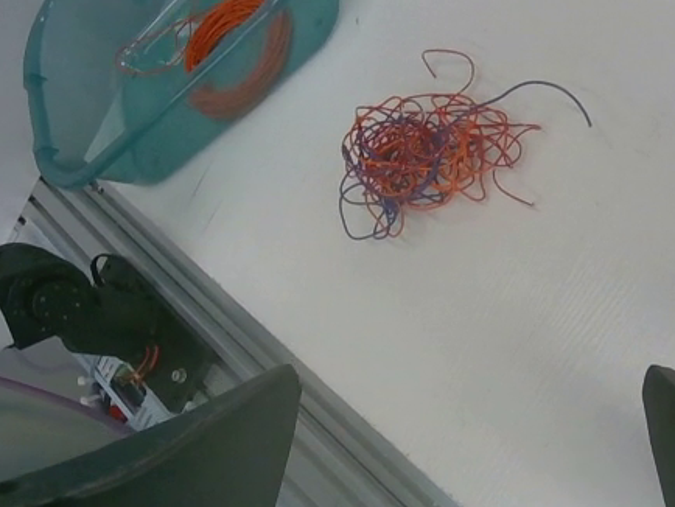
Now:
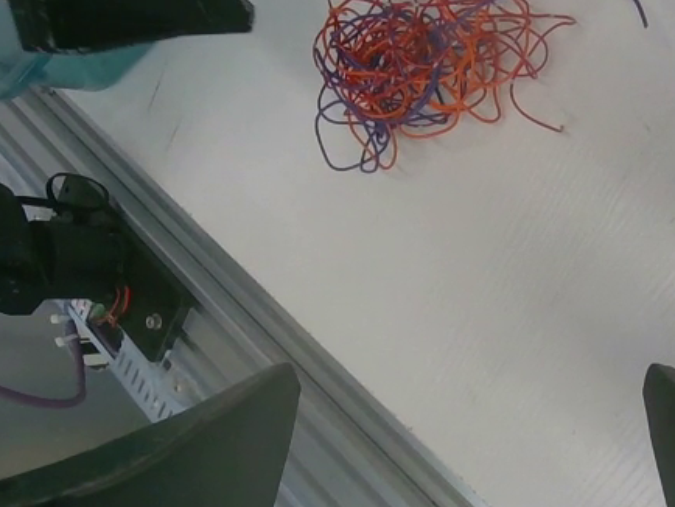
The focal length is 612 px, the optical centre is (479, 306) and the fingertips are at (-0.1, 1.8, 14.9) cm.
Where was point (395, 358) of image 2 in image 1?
[395, 395]
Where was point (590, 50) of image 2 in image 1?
[552, 148]
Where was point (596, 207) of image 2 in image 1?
[560, 263]
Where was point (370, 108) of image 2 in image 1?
[384, 189]
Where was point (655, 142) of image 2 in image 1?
[603, 214]
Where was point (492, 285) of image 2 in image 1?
[478, 328]
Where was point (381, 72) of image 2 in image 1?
[394, 162]
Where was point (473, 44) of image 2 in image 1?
[465, 143]
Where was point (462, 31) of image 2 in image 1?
[457, 134]
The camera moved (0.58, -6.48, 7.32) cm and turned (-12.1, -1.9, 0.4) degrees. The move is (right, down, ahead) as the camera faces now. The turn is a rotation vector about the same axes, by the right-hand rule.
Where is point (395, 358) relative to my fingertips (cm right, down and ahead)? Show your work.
Match in image 1: (395, 395)
Lens distortion: small
Corrected for the turn = (395, 395) rotated by (12.1, 1.9, -0.4) degrees = (416, 265)
Parallax in y = 265 − 358 = -93 px
Pixels from centre = 265 − 306 = -41 px
Depth = (focal length × move down − pixels from centre × move ahead) ÷ parallax = (612 × (-6.48) − (-41) × 7.32) ÷ (-93) = (-3965.76 − (-300.12)) ÷ (-93) = -3665.64 ÷ (-93) = 39.4 cm
Right of the camera = (x − centre x) × depth ÷ focal length = (395 − 479) × 39.4 ÷ 612 = -5.4 cm
Down from the camera = (y − centre y) × depth ÷ focal length = (358 − 306) × 39.4 ÷ 612 = 3.3 cm
Offset = (right, down, depth) − fingertips = (-5.4, 3.3, 39.4) − (-0.1, 1.8, 14.9) = (-5.3, 1.5, 24.5) cm
Between the fingers? no
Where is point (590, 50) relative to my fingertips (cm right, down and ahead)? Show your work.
Match in image 1: (552, 148)
Lens distortion: small
Corrected for the turn = (552, 148) rotated by (12.1, 1.9, -0.4) degrees = (578, -2)
Parallax in y = -2 − 50 = -52 px
Pixels from centre = -2 − 306 = -308 px
Depth = (focal length × move down − pixels from centre × move ahead) ÷ parallax = (612 × (-6.48) − (-308) × 7.32) ÷ (-52) = (-3965.76 − (-2254.56)) ÷ (-52) = -1711.2 ÷ (-52) = 32.9 cm
Right of the camera = (x − centre x) × depth ÷ focal length = (590 − 479) × 32.9 ÷ 612 = 6.0 cm
Down from the camera = (y − centre y) × depth ÷ focal length = (50 − 306) × 32.9 ÷ 612 = -13.8 cm
Offset = (right, down, depth) − fingertips = (6.0, -13.8, 32.9) − (-0.1, 1.8, 14.9) = (6.1, -15.6, 18.0) cm
Between the fingers? no
